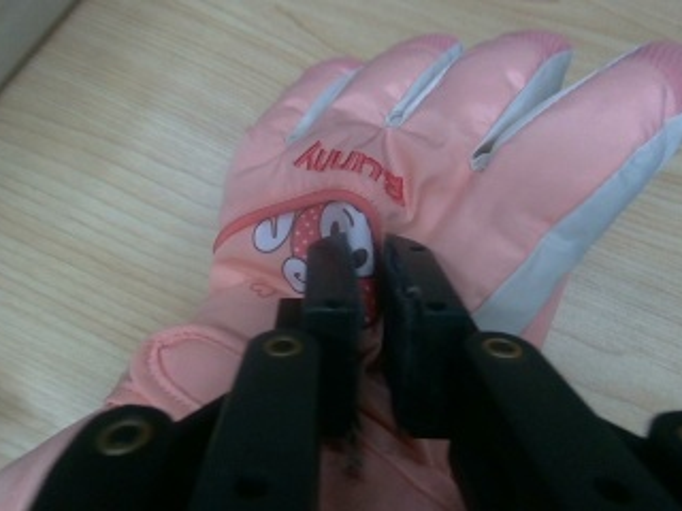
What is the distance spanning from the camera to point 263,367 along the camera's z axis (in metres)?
0.067

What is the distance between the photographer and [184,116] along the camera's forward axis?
7.91 inches

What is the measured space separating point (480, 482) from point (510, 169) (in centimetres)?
6.3

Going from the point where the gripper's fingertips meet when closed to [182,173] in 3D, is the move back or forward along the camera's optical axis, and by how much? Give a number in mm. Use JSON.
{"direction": "forward", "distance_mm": 79}

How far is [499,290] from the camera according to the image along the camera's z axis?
0.328 ft

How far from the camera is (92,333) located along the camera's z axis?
16.8 centimetres

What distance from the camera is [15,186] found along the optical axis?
18.7 centimetres

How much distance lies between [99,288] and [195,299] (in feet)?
0.124

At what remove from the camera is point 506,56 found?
0.121 m

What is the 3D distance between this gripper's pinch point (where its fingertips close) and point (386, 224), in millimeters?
17

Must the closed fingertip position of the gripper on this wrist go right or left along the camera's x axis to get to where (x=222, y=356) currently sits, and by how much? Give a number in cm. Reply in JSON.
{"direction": "left", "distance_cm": 2.8}

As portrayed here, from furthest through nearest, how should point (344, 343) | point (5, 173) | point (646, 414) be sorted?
point (5, 173) → point (646, 414) → point (344, 343)

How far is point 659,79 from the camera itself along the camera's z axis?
98 mm

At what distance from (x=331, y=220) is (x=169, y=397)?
0.054m

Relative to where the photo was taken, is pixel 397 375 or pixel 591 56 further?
pixel 591 56

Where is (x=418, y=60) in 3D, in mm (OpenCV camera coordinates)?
(22, -56, 134)

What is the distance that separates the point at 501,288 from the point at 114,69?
0.200 meters

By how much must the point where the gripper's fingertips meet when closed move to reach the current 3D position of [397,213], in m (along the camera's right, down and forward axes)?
(0.011, -0.017, 0.005)

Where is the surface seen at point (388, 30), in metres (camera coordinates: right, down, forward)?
(0.023, -0.107, 0.220)

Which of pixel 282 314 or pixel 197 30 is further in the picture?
pixel 197 30

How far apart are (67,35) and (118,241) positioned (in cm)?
11.4

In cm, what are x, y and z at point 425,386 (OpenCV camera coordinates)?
(1.4, 2.2, 7.8)

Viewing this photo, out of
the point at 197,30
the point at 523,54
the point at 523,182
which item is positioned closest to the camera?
the point at 523,182

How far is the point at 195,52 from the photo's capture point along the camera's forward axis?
0.699 ft

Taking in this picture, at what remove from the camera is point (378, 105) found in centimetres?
13.3

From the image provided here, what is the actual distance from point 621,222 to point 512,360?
0.496 feet

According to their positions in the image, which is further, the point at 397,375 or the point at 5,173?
the point at 5,173
